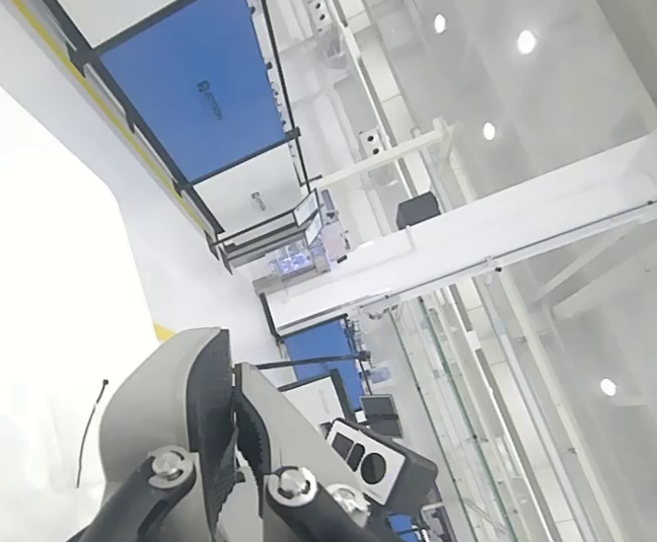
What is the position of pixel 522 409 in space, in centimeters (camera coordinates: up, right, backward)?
(-153.9, 207.3, -529.3)

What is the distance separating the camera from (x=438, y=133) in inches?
221.09

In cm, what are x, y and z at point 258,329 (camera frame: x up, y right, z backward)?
(-56.7, -67.7, -436.8)

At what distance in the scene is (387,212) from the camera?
19.360 feet

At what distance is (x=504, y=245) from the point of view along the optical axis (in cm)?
429.1

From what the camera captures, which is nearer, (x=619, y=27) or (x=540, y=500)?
(x=619, y=27)

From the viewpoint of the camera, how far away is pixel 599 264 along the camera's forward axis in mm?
4604

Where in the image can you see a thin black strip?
(89, 431)

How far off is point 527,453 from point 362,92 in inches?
176.16

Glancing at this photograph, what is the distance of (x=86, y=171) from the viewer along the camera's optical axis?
613 millimetres

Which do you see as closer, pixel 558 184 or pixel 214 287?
pixel 214 287

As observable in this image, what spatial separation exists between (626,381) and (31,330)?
5.03 m

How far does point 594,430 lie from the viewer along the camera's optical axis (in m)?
4.82

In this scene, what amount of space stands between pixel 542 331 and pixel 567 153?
5.884ft

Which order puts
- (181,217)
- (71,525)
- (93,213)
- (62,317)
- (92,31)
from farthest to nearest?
(181,217)
(92,31)
(93,213)
(62,317)
(71,525)

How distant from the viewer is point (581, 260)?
469.6 centimetres

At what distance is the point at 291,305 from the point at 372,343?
51.33 inches

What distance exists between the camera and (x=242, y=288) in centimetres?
445.5
